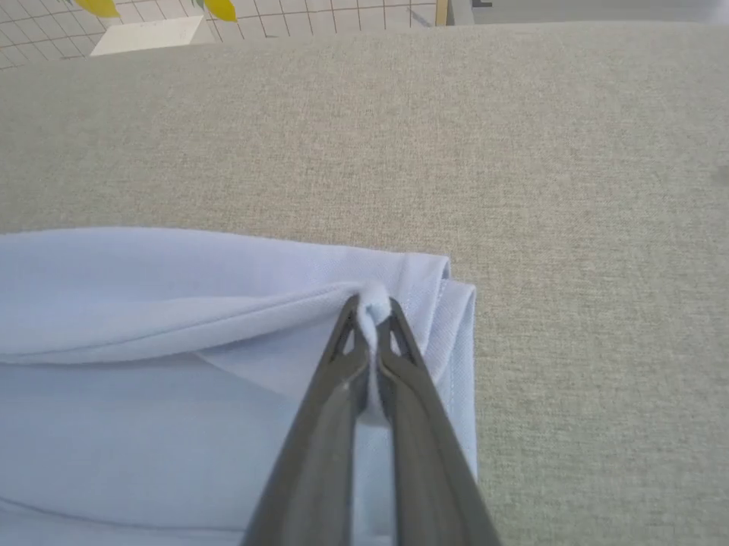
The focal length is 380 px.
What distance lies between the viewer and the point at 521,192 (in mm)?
188

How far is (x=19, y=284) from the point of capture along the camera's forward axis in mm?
160

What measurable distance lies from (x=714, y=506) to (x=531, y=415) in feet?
0.216

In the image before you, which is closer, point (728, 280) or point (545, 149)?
point (728, 280)

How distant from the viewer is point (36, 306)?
0.515ft

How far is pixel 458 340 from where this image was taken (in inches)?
5.89

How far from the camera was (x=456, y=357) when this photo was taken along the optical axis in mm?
148

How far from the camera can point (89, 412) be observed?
14.7cm

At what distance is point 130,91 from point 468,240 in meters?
0.264

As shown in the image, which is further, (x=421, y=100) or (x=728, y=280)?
(x=421, y=100)

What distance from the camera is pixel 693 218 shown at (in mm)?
174

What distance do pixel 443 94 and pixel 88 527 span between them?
10.62 inches

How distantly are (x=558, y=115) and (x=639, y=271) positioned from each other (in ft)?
0.339

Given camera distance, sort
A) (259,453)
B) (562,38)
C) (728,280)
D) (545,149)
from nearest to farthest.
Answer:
(259,453) → (728,280) → (545,149) → (562,38)

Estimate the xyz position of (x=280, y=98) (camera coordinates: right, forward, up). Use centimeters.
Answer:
(-5.4, 24.3, 11.4)

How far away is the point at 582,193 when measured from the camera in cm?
18.5

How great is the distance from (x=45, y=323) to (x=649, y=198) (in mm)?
280

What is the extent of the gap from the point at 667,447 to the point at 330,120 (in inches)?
8.75

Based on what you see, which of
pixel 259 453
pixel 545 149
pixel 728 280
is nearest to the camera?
pixel 259 453

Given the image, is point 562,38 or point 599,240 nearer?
point 599,240

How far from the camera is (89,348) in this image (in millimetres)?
147

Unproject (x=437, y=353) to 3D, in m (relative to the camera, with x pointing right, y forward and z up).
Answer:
(0.027, 0.141, -0.030)

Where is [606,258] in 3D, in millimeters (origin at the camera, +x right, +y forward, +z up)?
(108, 167, 7)
